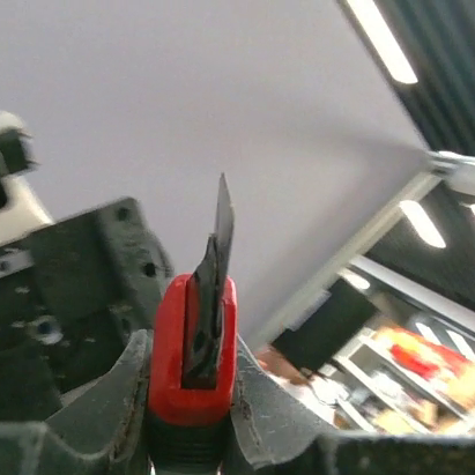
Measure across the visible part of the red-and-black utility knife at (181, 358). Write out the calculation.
True span ~ 1.6 cm
Endpoints: (151, 356), (234, 363)
Span in the image = sqrt((234 - 151)**2 + (363 - 356)**2) = 83 px
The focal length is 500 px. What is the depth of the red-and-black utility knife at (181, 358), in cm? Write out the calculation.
Depth = focal length * true span / span in the image = 500 * 1.6 / 83 = 9.6 cm
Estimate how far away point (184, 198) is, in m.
0.828
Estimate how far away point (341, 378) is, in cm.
486.7
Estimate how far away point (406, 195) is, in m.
0.902
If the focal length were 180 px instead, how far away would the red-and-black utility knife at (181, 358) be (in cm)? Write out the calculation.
Depth = focal length * true span / span in the image = 180 * 1.6 / 83 = 3.5 cm
